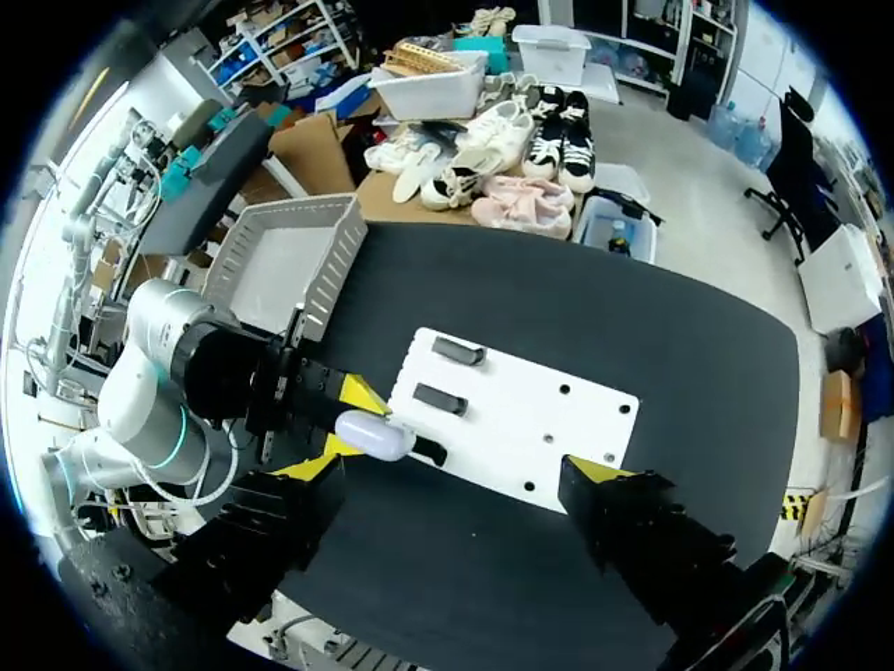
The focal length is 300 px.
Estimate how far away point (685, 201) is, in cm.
113.9
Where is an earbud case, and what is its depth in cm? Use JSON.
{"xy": [372, 436], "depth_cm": 17.0}
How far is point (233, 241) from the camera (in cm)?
47.9
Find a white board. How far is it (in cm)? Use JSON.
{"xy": [544, 418], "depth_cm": 32.6}
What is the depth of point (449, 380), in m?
0.362
